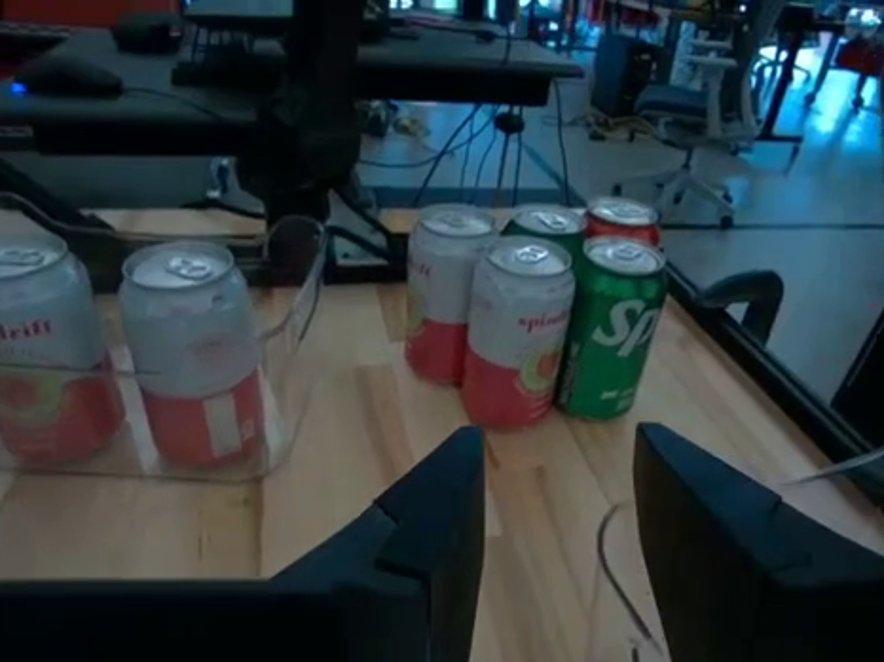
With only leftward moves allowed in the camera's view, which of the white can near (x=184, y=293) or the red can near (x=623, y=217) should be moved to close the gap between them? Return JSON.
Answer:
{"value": "the red can"}
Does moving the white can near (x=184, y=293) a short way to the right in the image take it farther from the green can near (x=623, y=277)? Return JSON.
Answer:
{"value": "no"}
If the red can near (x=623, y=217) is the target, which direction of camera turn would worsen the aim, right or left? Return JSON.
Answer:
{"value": "left"}
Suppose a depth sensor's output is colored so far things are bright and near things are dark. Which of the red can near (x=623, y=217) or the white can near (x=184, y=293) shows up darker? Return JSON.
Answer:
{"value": "the white can"}
